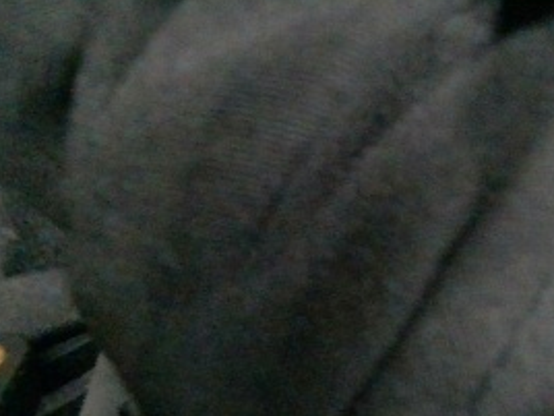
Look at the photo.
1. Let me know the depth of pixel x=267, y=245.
Around 5.9cm.
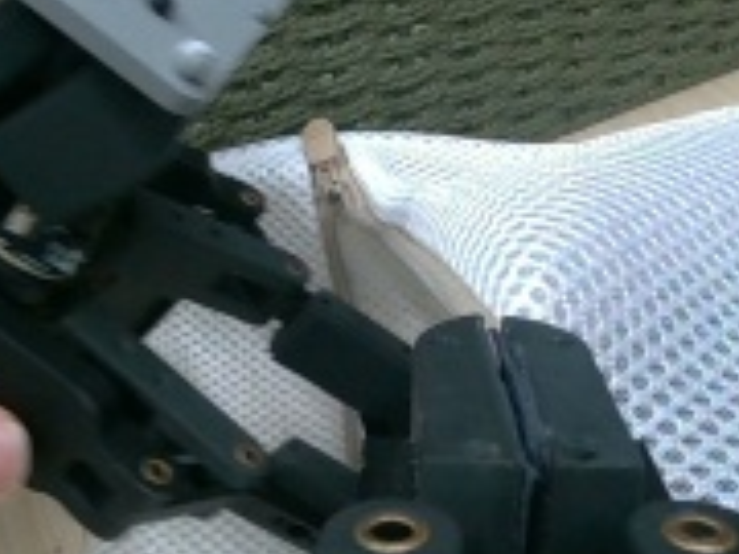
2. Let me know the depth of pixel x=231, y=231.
Around 21.9cm.
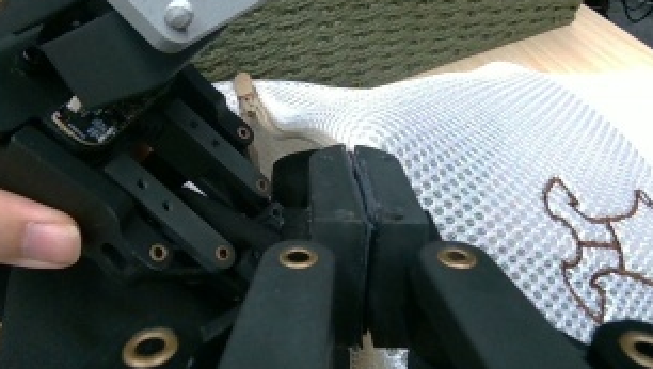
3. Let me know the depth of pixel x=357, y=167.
Around 10.7cm.
